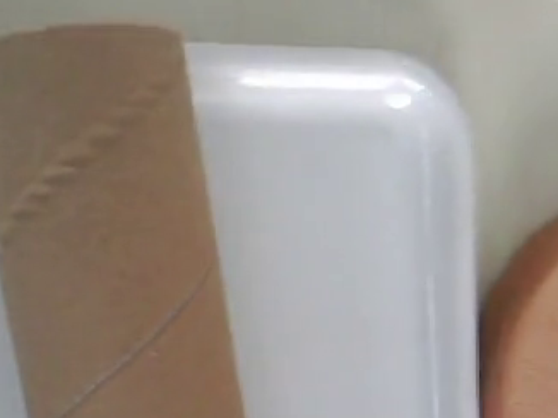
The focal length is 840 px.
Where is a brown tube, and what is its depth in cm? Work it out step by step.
Location: (81, 110)
Edge pixels: (29, 414), (235, 380)
Size in pixels = √((235 - 29)² + (414 - 380)²) = 209 px
Real size ≈ 4.7 cm
Distance from the camera = focal length × real size / size in pixels = 840 × 4.7 / 209 = 18.9 cm
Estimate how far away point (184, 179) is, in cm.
19.3
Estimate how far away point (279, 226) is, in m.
0.258
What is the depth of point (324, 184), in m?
0.263
